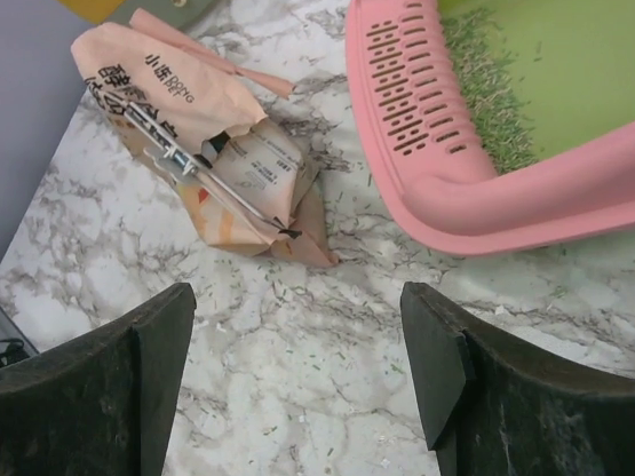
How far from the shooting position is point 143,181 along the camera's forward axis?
23.60 inches

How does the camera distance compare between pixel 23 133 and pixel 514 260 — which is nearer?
pixel 514 260

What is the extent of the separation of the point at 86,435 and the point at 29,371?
1.5 cm

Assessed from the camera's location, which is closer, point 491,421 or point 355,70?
point 491,421

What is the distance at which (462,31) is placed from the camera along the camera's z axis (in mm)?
411

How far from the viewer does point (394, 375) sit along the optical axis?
36.8cm

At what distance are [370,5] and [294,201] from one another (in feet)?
0.552

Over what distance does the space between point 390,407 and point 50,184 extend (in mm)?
646

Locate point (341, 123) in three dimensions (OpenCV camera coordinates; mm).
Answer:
(25, -118, 461)

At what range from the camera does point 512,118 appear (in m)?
0.367

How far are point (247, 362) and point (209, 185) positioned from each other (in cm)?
19.7

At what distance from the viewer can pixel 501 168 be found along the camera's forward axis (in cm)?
35.7

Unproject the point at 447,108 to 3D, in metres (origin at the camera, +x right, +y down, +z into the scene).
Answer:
(0.091, -0.090, 0.311)

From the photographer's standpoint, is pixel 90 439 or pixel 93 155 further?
pixel 93 155

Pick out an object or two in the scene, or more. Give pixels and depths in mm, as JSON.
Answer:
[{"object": "litter", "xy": [487, 95], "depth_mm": 381}]

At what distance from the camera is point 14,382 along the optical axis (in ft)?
0.229

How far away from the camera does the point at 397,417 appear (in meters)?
0.358

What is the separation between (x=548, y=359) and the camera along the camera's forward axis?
0.082 meters
